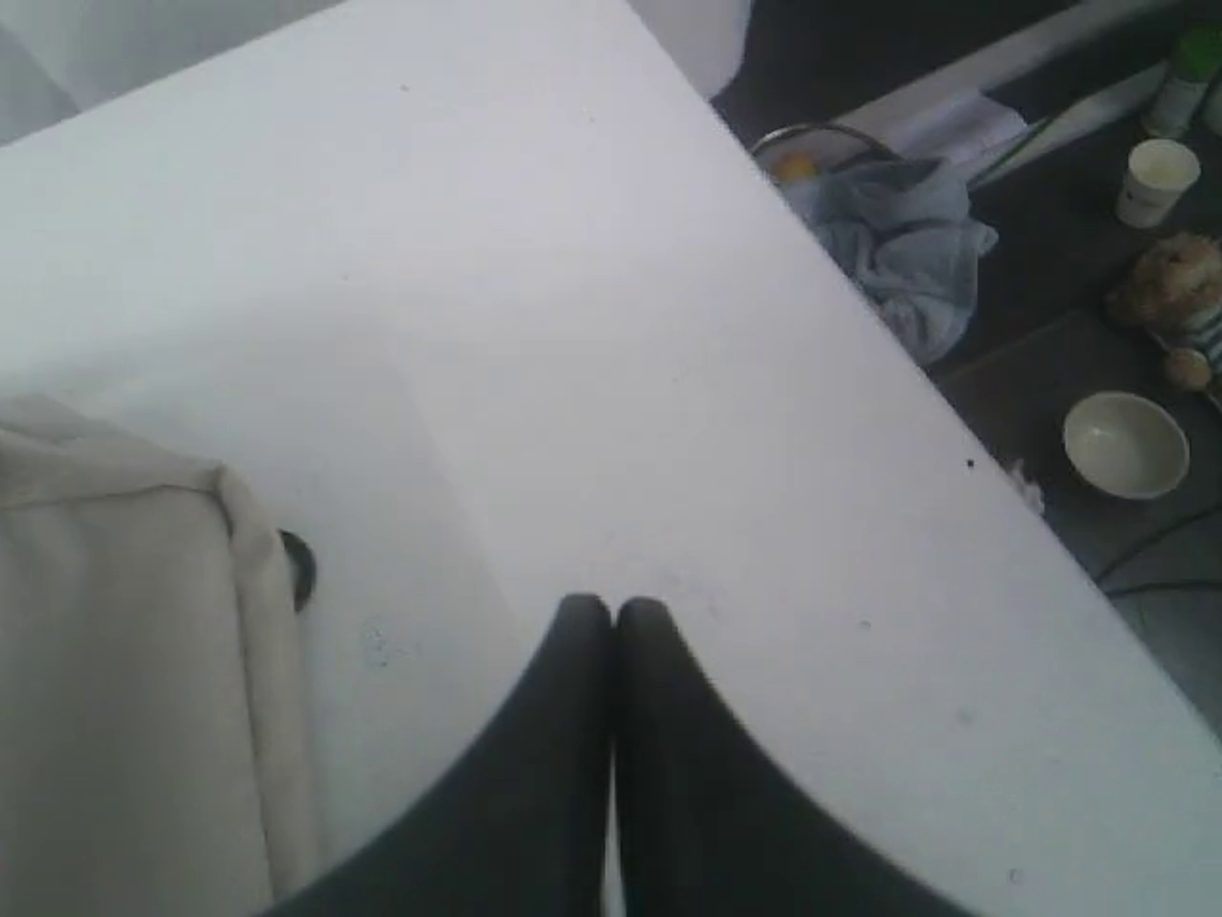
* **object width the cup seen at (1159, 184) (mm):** 69
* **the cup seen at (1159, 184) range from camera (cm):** 106.3
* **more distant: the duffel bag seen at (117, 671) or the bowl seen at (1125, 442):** bowl
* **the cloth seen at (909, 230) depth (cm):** 102.9
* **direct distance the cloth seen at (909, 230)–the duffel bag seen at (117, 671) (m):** 0.931
